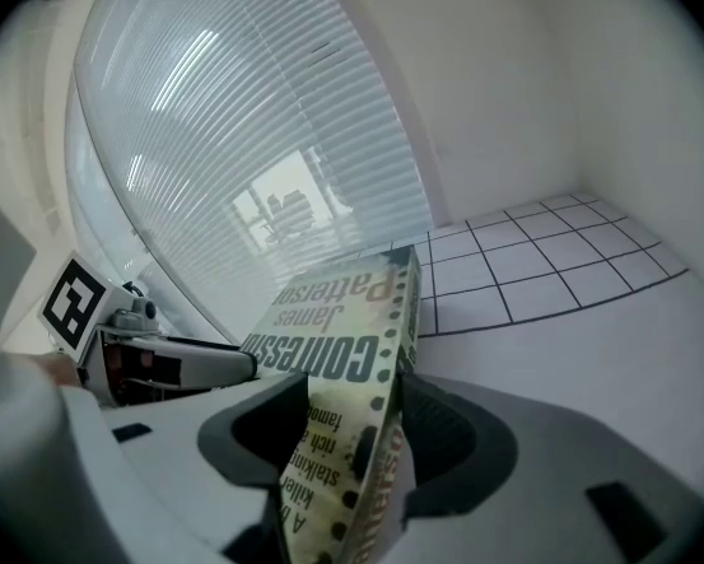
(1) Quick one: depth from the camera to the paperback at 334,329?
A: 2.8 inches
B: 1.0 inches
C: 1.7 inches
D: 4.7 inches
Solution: D
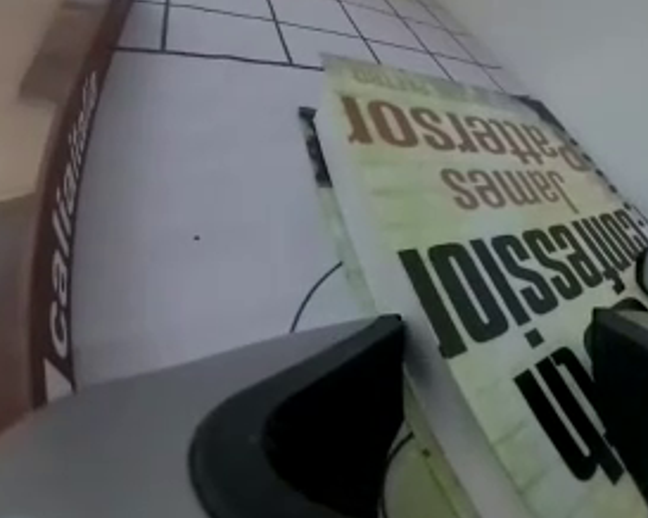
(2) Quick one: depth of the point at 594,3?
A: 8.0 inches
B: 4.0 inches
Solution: A
